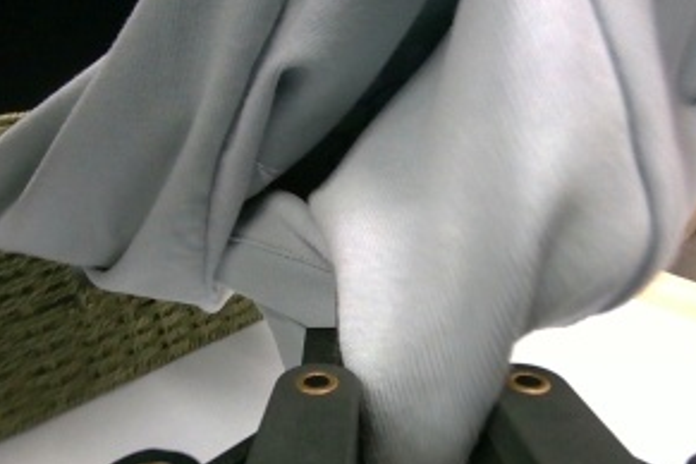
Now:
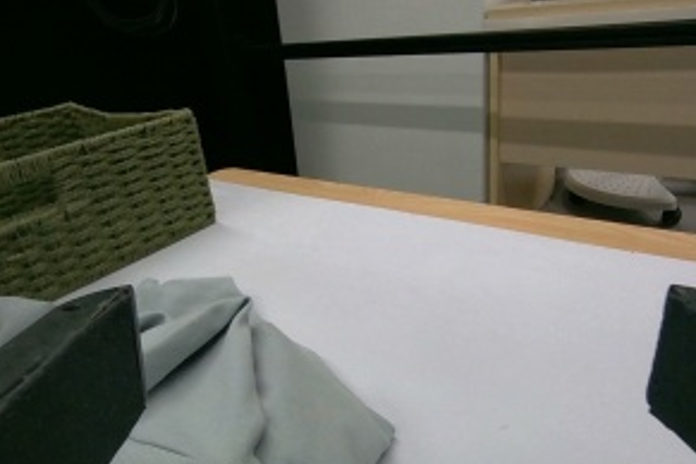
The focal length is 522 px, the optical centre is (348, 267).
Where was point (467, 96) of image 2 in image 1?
hidden
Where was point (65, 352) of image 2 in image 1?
on the gripper
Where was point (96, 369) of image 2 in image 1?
on the gripper
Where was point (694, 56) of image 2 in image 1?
out of view
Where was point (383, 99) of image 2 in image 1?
hidden
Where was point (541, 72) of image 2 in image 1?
out of view
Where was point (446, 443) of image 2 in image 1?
out of view
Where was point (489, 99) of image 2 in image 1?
hidden
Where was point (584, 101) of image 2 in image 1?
out of view
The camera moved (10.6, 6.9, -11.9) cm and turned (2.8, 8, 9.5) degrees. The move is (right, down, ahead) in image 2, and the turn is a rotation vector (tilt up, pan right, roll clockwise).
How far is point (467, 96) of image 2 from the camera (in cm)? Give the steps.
Match in image 1: hidden, so can't triangulate
Estimated depth ~ 141.9 cm
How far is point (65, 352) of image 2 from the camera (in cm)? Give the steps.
Match in image 1: it moves with the camera, so can't triangulate
Estimated depth ~ 7.1 cm
